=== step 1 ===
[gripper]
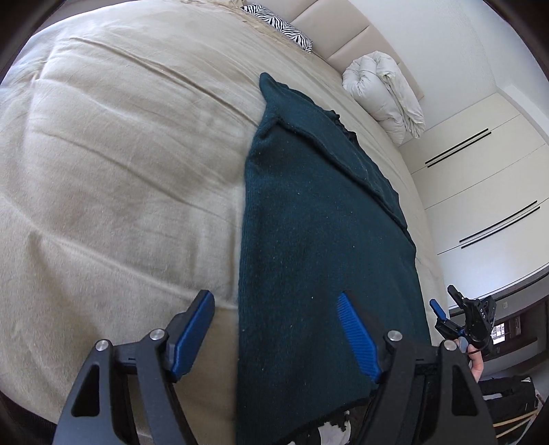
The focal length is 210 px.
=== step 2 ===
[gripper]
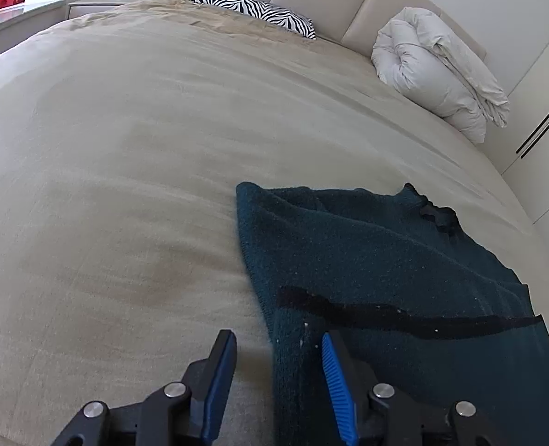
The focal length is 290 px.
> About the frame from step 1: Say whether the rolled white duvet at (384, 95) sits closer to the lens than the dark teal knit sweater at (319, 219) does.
no
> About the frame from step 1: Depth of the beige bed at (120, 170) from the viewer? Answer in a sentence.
It's 4.0 inches away.
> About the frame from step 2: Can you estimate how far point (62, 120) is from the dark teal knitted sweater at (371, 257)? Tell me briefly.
10.9 inches or so.
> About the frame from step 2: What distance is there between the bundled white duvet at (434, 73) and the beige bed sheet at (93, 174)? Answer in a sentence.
It's about 48.1 inches.
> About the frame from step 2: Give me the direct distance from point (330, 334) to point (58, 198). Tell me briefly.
About 6.7 inches, straight-line.
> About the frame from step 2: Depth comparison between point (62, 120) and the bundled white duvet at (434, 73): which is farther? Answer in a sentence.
The bundled white duvet at (434, 73) lies farther out.
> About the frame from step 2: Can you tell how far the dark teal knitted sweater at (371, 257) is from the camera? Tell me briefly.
Close to 7.8 inches.
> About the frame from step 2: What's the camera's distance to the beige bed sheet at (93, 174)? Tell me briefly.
Close to 6.3 inches.
